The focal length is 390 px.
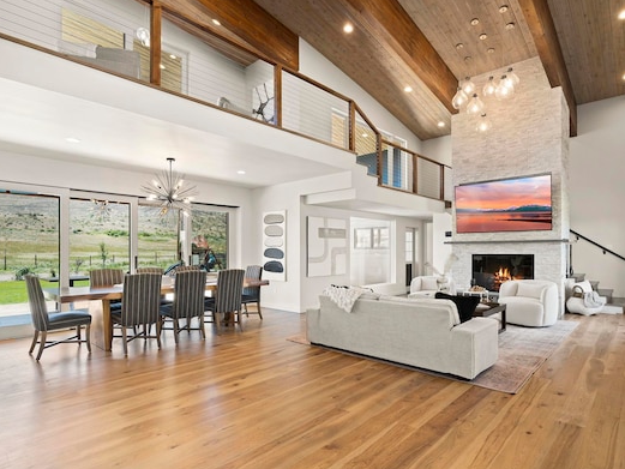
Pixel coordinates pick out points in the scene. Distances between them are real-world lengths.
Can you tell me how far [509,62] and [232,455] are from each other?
27.0ft

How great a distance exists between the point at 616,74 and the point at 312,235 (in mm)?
6936

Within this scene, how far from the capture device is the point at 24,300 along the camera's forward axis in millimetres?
5831

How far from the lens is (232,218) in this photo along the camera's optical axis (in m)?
8.50

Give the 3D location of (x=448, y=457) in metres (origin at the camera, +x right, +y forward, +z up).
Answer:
(0.83, 2.34, -1.36)

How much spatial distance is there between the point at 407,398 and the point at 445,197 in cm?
768

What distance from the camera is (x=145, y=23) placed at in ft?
14.5

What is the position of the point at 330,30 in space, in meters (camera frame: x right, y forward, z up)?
(0.34, 7.25, 3.86)

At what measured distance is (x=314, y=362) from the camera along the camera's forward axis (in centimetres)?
425

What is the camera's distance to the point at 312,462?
90.9 inches

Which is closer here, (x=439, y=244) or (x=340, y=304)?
(x=340, y=304)

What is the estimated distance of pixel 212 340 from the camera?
5.33 m

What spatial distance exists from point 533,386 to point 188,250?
247 inches

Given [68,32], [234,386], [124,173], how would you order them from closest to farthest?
1. [234,386]
2. [68,32]
3. [124,173]

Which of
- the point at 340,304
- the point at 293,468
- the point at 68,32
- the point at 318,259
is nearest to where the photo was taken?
the point at 293,468

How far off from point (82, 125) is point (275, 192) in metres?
4.20

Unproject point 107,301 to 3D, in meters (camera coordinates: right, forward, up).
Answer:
(-2.57, 4.90, -0.84)

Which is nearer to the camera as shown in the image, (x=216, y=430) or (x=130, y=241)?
(x=216, y=430)

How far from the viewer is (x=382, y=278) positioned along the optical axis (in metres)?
10.2

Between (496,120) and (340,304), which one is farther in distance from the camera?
(496,120)

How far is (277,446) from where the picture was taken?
249cm

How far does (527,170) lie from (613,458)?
6155 mm

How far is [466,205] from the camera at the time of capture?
817 cm
